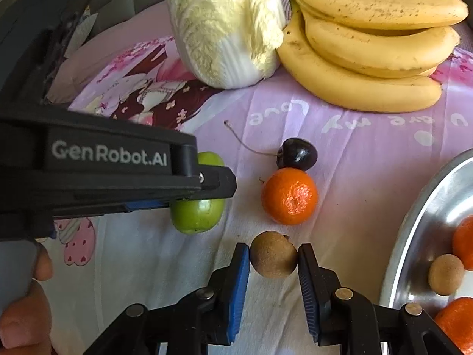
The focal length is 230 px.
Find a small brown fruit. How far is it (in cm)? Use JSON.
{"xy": [273, 254], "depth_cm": 11.3}
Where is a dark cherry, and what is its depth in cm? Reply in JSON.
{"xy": [297, 153], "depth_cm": 16.1}
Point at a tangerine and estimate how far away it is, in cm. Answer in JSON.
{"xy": [289, 195], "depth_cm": 14.4}
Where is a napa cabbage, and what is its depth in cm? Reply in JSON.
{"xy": [225, 11], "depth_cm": 14.0}
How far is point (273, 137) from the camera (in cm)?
19.6
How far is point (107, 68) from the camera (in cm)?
40.4
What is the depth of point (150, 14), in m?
0.709
